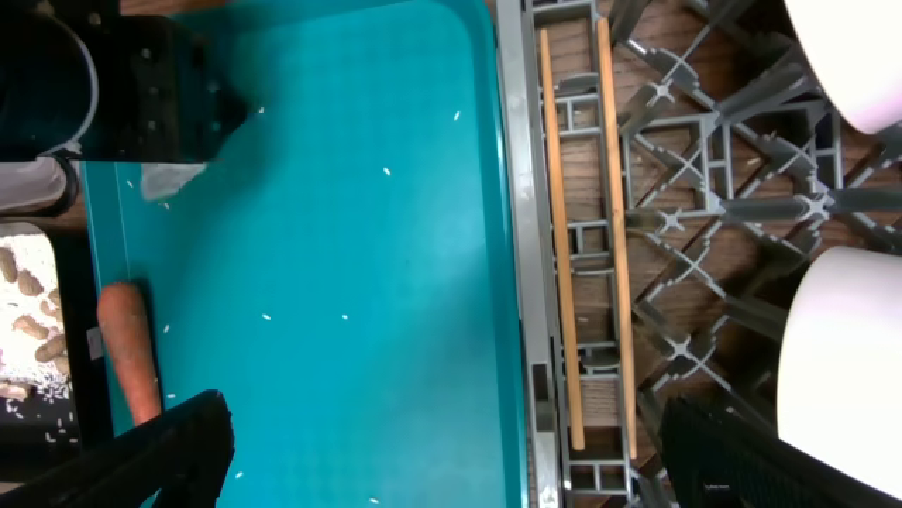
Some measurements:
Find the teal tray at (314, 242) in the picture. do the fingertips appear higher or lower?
lower

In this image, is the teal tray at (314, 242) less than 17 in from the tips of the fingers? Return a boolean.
true

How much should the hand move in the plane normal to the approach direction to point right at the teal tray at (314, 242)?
left by 3.6 in, down by 2.0 in

